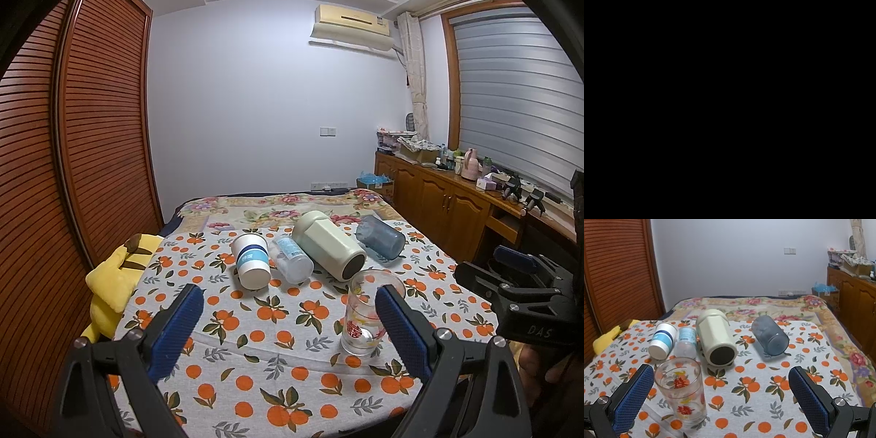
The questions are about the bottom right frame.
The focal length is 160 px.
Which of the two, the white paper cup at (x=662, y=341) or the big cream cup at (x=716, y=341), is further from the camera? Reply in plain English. The white paper cup is further away.
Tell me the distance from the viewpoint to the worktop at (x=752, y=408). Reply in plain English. It's 24.6 cm away.
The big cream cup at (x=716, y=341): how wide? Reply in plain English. About 7.1 cm.
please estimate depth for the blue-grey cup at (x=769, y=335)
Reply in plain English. Close to 35.6 cm.
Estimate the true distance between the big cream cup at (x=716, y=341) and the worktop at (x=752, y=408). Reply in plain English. About 15.1 cm.
